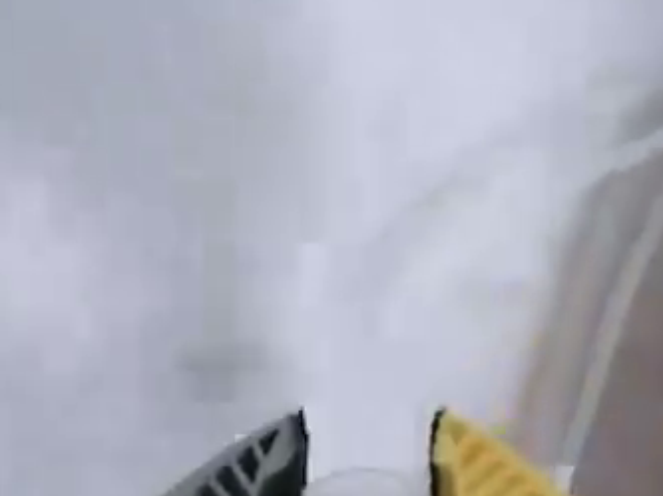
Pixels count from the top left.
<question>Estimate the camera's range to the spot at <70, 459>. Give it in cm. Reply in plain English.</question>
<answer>From where the picture was taken, the spot at <70, 459> is about 16.3 centimeters away.</answer>
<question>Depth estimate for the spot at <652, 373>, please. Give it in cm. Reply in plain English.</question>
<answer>The spot at <652, 373> has a depth from the camera of 16.3 centimeters.</answer>
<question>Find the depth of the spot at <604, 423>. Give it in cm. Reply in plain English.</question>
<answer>Relative to the camera, the spot at <604, 423> sits at a depth of 16.7 centimeters.</answer>
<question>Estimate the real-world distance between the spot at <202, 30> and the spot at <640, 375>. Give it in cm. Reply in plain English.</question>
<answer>Measured in 3D, the distance from the spot at <202, 30> to the spot at <640, 375> is 9.8 centimeters.</answer>
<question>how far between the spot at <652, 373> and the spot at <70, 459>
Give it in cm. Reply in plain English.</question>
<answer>A string stretched from the spot at <652, 373> to the spot at <70, 459> would measure 10.8 centimeters.</answer>
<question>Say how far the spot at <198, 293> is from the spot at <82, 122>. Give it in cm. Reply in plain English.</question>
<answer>distance from the spot at <198, 293> to the spot at <82, 122> is roughly 3.3 centimeters</answer>
